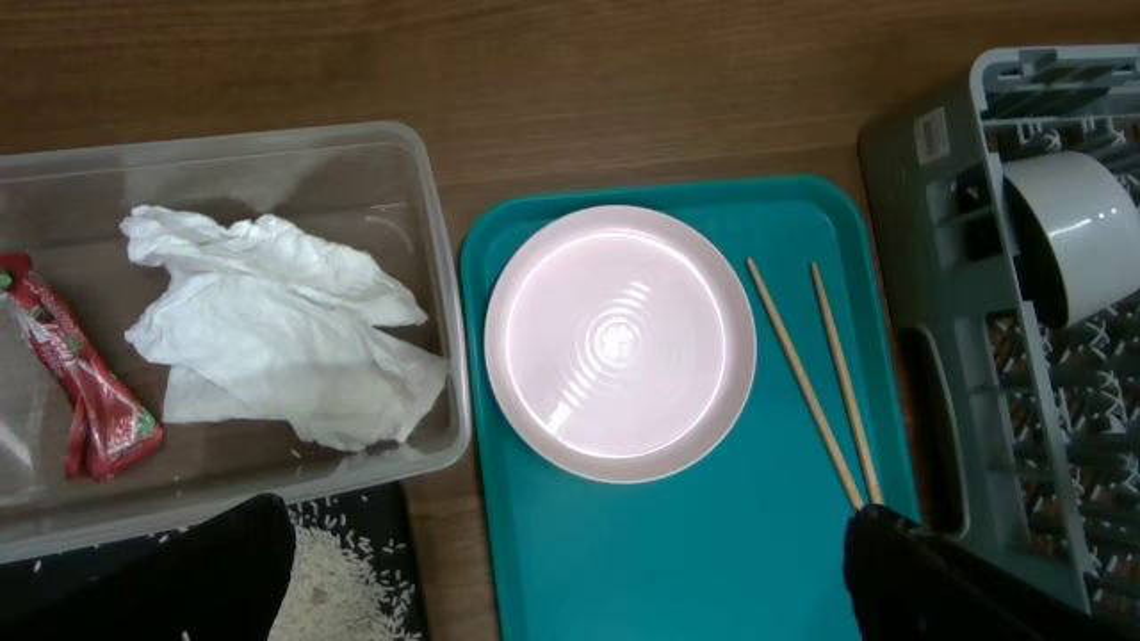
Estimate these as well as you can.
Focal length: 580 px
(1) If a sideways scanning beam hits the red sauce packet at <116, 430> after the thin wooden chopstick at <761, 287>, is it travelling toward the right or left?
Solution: left
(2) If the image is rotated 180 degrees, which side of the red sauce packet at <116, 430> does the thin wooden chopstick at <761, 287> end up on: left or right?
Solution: left
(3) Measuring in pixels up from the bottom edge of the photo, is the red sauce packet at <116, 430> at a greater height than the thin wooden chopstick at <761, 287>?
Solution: no
